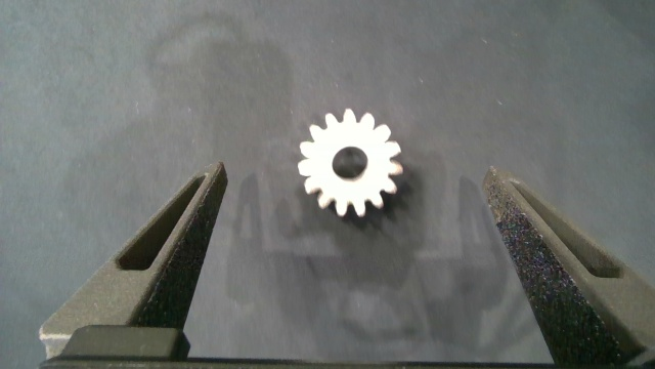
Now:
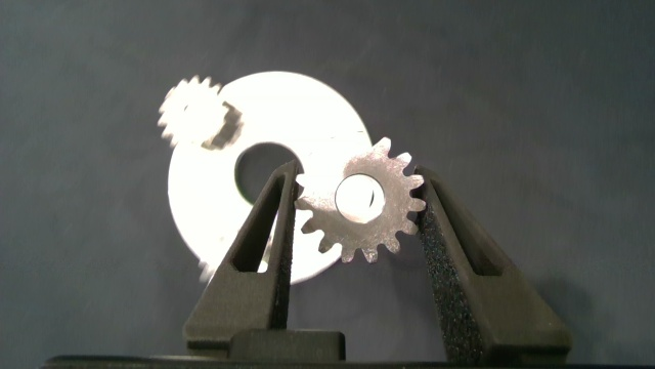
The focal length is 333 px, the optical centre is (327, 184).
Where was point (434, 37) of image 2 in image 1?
out of view
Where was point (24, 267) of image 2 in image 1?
out of view
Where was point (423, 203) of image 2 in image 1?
on the gripper
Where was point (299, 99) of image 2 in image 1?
out of view
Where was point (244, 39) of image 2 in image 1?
out of view
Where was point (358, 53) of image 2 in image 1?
out of view
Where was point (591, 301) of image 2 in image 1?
out of view
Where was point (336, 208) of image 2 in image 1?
moved
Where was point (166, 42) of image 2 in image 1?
out of view
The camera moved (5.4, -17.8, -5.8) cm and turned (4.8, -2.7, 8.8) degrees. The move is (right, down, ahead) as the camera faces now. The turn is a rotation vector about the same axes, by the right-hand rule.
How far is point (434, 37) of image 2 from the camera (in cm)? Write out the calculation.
In image 1: out of view, so can't triangulate
Depth by eye ≈ 23.2 cm
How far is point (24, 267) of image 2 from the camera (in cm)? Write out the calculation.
In image 1: out of view, so can't triangulate
Depth by eye ≈ 24.4 cm
